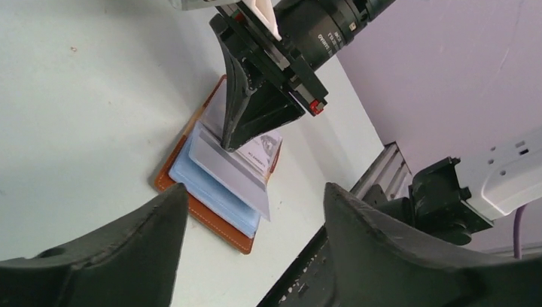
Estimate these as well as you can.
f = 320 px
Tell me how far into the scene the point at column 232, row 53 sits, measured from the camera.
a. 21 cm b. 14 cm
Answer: a.
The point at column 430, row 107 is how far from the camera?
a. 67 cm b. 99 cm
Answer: a.
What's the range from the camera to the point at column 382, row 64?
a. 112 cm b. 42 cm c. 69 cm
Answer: c.
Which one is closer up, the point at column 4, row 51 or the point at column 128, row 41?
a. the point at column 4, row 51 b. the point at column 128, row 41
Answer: a.
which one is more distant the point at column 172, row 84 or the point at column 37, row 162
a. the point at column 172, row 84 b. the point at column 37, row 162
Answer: a.
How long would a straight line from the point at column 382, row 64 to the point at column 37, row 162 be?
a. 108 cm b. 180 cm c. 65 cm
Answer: c.
